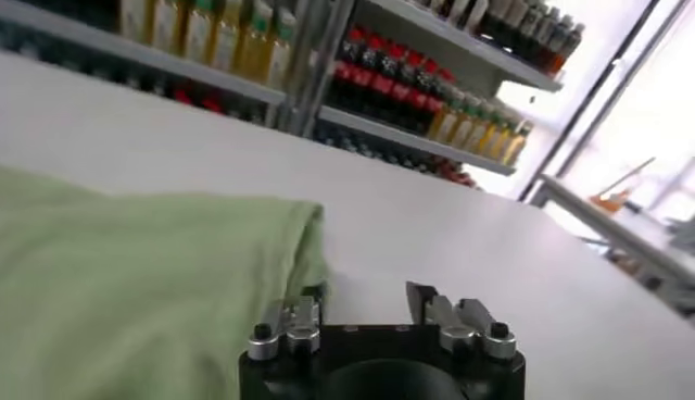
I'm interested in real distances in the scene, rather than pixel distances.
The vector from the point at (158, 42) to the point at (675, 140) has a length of 312 centimeters.
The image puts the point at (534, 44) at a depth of 125 centimeters.
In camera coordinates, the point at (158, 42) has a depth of 90 centimeters.
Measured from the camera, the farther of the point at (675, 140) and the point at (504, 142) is the point at (675, 140).
